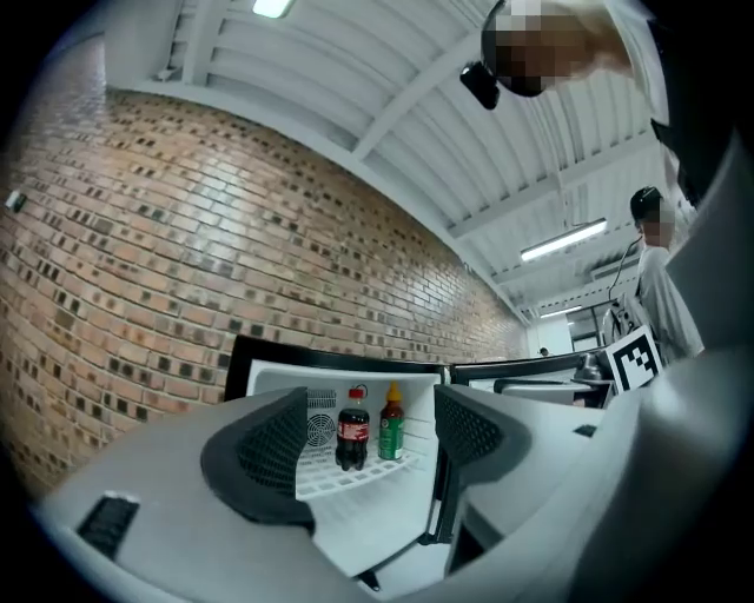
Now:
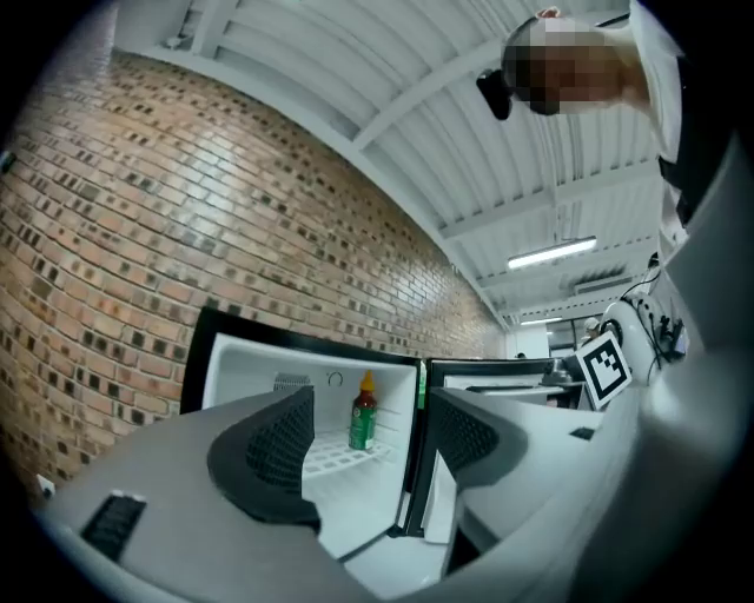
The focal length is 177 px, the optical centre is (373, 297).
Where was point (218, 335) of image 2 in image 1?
[253, 361]
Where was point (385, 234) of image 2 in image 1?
[395, 241]
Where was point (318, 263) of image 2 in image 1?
[333, 277]
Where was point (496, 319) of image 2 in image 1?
[515, 315]
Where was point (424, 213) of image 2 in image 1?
[431, 216]
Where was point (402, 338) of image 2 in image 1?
[422, 344]
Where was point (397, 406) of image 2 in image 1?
[425, 415]
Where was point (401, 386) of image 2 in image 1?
[426, 395]
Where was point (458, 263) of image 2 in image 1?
[471, 261]
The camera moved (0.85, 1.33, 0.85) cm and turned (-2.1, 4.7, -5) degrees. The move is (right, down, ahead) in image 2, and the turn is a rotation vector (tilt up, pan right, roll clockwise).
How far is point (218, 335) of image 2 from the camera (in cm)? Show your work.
Same point in image 1: (253, 361)
Lens distortion: too large to triangulate
Depth by eye ≈ 14.3 cm
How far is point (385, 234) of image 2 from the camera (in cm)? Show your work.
Same point in image 1: (395, 241)
Lens distortion: small
With the camera's turn undone = (395, 241) rotated by (2.1, -4.7, 5) degrees = (386, 236)
Disparity in y = 236 - 234 = 2 px, too small to triangulate
Depth by eye ≈ 124.4 cm
